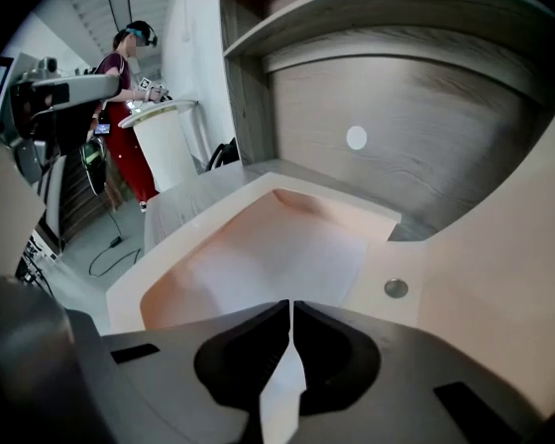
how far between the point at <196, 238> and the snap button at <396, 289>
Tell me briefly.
Close to 25.7 centimeters.
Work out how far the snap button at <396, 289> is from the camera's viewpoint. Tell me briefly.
Depth: 13.8 centimeters.
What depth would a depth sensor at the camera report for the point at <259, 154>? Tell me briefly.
About 50.8 centimeters.
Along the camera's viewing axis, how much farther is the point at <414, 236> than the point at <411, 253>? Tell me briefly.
Just about 5.0 centimeters.
